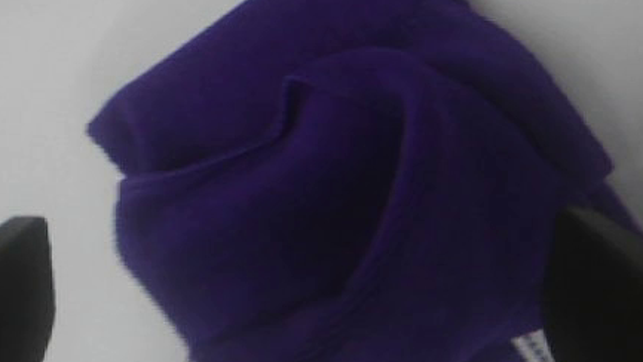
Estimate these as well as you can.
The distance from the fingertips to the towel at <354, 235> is 3 inches.
